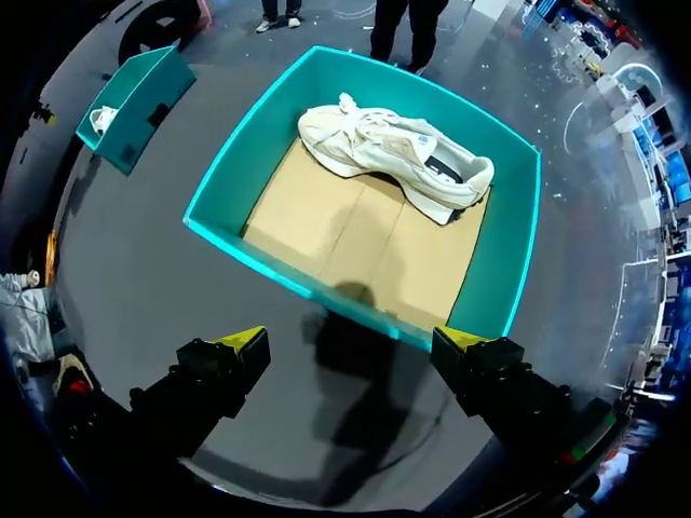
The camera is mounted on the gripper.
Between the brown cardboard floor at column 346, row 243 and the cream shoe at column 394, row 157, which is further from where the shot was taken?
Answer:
the brown cardboard floor
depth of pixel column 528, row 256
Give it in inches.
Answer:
~8.0 in
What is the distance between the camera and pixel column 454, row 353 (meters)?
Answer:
~0.086 m
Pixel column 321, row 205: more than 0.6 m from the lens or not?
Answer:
no
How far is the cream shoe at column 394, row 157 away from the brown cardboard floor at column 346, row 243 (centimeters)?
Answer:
~14.1 cm
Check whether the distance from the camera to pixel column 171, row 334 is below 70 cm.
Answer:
yes
